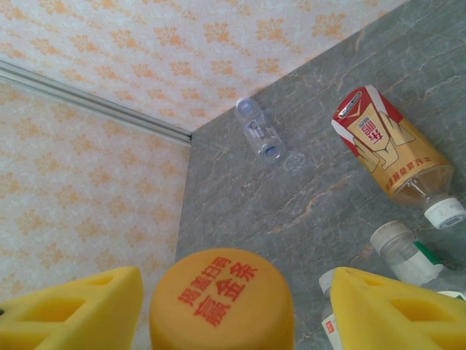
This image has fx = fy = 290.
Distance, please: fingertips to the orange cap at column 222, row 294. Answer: 3.2 cm, roughly.
